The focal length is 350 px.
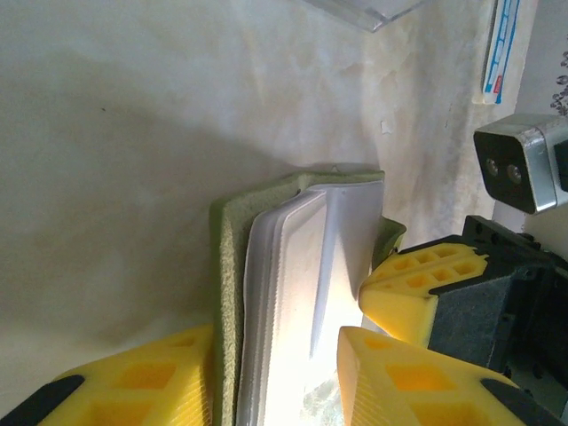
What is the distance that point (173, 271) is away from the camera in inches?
4.18

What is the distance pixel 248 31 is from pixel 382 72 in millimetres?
96

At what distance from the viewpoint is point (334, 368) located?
0.195 m

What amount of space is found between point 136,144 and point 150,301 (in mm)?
45

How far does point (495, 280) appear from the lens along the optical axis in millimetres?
155

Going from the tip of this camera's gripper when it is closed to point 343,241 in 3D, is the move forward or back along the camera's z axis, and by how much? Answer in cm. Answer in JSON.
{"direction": "forward", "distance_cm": 6.7}

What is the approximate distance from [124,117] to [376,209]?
14.1cm

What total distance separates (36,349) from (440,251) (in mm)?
185

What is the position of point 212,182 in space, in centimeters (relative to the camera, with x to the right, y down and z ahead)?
(-2.1, -1.1, 11.1)

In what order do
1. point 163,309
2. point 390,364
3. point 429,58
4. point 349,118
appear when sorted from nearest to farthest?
point 390,364 < point 163,309 < point 349,118 < point 429,58

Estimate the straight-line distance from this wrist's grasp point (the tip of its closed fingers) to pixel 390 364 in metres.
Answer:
0.032

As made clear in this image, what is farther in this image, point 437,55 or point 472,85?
point 472,85

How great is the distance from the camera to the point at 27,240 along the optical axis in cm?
7.5

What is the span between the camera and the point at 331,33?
0.461 ft

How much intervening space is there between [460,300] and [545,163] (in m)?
0.071

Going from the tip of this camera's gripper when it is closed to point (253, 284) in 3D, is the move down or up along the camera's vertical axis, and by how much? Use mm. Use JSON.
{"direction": "up", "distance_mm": 17}

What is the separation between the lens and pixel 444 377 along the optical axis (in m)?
0.067

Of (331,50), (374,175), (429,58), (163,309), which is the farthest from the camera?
(429,58)

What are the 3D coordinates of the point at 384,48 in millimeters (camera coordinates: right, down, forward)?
(54, -85, 176)

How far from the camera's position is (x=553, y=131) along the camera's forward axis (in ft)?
0.484

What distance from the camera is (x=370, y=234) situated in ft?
0.623

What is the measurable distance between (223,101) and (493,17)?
0.331 meters

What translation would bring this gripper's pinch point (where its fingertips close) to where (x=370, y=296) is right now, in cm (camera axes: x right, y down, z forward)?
(4.7, 0.8, 8.8)

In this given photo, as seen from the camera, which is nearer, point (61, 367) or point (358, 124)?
point (61, 367)

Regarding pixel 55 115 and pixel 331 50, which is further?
pixel 331 50

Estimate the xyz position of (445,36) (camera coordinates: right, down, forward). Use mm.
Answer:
(115, -123, 237)

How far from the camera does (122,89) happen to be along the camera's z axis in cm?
8.3
